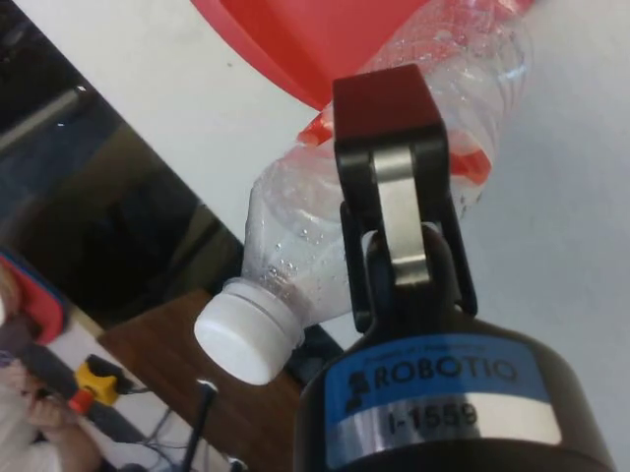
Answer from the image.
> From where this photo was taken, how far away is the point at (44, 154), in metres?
approx. 1.754 metres
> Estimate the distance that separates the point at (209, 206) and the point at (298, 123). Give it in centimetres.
approx. 17.8 centimetres
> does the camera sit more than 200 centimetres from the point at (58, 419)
no
